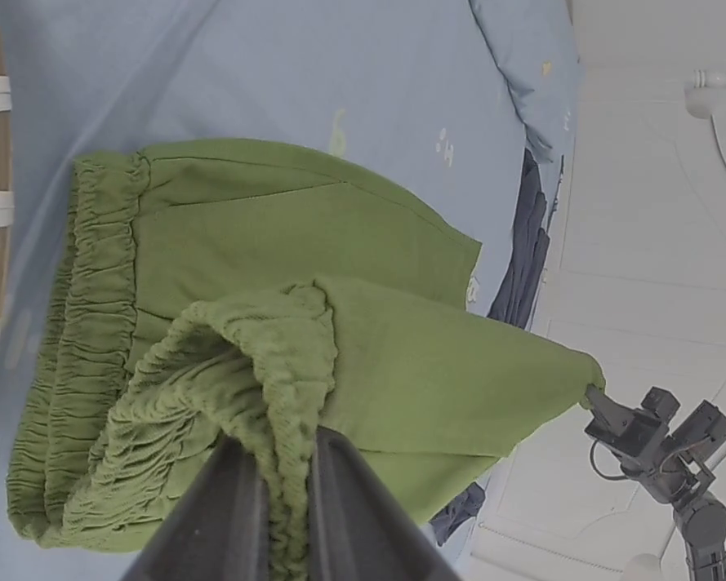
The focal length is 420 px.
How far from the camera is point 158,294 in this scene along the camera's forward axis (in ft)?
0.56

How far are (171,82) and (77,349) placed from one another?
0.13 metres

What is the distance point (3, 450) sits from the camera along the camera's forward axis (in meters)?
0.14

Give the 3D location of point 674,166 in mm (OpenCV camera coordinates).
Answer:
(860, -295, 1008)

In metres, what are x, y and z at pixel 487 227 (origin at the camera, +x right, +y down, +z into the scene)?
(0.188, -0.090, 0.626)

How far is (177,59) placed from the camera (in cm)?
17.0

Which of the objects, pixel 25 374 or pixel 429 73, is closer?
pixel 25 374

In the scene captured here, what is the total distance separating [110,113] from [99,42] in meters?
0.03

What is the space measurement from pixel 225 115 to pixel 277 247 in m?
0.08

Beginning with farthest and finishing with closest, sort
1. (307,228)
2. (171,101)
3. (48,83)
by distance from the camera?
(307,228) > (171,101) > (48,83)

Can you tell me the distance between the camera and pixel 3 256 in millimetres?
82

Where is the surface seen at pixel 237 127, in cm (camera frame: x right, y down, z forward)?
(-6.7, -8.8, 21.1)

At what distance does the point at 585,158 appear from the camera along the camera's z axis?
3.732ft

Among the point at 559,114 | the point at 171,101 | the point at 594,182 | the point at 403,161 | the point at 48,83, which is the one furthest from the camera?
the point at 594,182

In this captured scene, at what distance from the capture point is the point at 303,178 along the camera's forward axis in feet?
0.79

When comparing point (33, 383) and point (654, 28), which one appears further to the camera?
point (654, 28)

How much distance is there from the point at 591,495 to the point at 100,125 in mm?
1142

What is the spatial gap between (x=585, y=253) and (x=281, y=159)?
3.484 ft

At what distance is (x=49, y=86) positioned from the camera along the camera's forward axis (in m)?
0.12

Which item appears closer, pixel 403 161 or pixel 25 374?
pixel 25 374

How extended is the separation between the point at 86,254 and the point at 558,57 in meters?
0.82

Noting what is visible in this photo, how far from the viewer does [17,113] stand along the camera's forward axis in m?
0.12

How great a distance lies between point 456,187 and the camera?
495 mm
